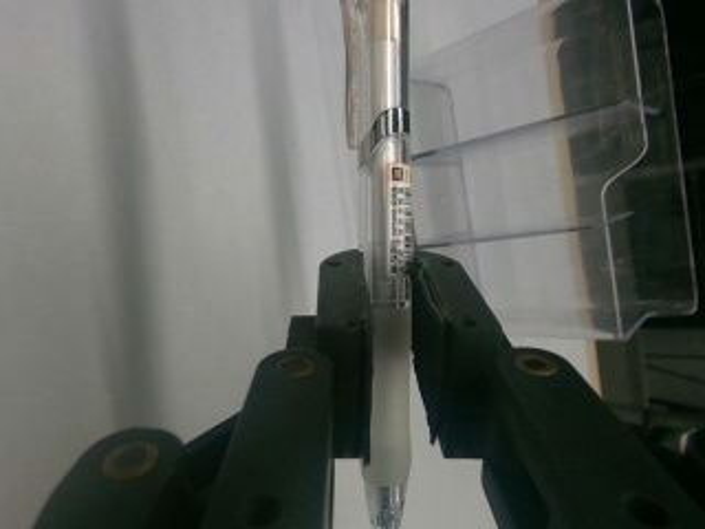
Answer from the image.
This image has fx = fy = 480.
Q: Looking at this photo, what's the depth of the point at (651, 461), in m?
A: about 0.052 m
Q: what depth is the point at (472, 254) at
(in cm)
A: about 20.5 cm
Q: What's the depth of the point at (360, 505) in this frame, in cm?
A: about 18.5 cm
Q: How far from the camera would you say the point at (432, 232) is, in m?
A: about 0.218 m
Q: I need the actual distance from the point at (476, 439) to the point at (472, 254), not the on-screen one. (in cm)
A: about 13.7 cm
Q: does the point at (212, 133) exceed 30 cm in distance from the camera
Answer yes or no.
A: no
